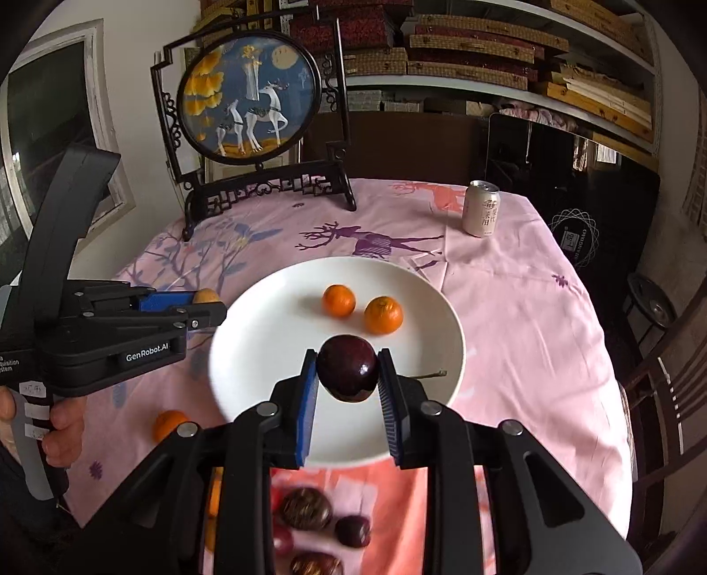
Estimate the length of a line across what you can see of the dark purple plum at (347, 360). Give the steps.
Actual size ~ 3.1 cm
Endpoints: (347, 334), (347, 402)
Size in the image = 402 - 334 = 68 px
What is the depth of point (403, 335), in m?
0.284
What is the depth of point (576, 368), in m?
0.215
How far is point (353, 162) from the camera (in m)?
1.159
